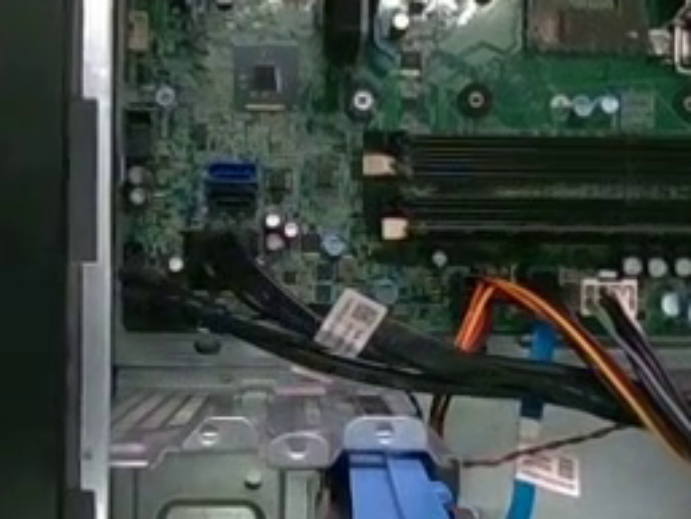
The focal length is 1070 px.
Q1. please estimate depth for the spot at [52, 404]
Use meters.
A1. Approximately 0.202 m.

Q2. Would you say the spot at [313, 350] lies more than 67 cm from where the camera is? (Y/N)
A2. N

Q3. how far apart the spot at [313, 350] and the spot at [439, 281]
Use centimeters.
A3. It's about 7.5 cm.

